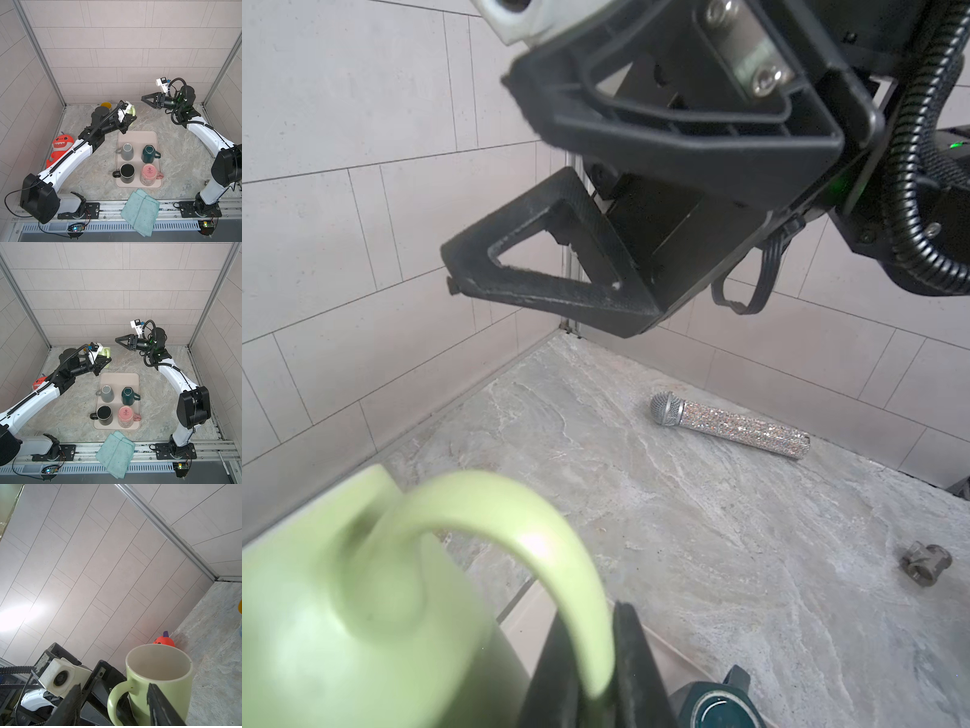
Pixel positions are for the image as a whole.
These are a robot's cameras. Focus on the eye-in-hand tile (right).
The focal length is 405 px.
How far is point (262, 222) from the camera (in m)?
0.39
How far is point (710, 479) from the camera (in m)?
0.57
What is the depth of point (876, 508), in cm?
54.7
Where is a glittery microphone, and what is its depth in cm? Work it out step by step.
Pixel: (730, 426)
Opposite edges: (649, 404), (808, 446)
Span in the image = √((808 - 649)² + (446 - 404)²) = 164 px
Physical span ≈ 23.9 cm
Depth = focal length × physical span / span in the image = 405 × 23.9 / 164 = 59.0 cm
